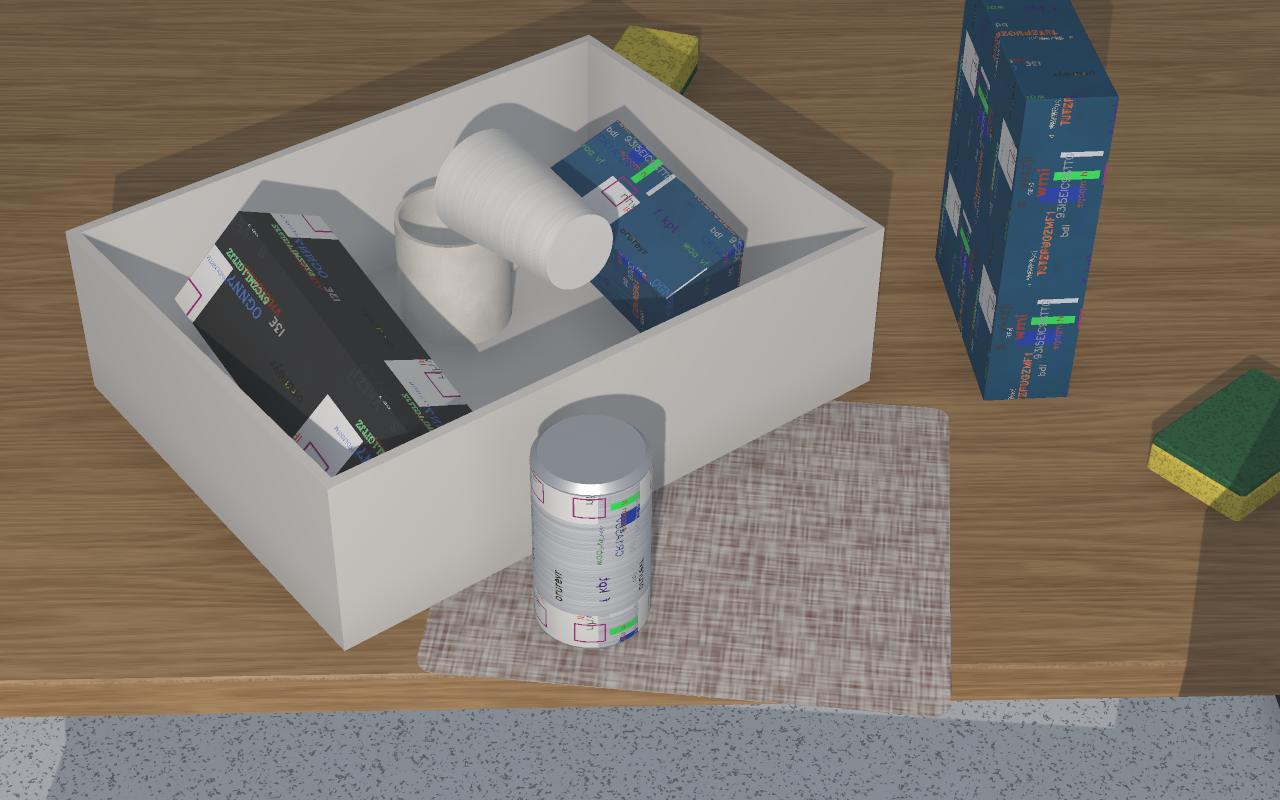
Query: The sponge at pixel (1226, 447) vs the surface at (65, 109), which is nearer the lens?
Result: sponge at pixel (1226, 447)
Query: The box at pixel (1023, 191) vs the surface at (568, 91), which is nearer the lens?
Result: box at pixel (1023, 191)
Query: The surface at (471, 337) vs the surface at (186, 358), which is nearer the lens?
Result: surface at (186, 358)
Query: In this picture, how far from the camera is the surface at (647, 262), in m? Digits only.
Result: 1.4
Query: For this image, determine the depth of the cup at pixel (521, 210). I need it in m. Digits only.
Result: 1.3
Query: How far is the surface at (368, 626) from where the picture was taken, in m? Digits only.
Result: 1.2
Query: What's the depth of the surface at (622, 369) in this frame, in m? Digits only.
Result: 1.2
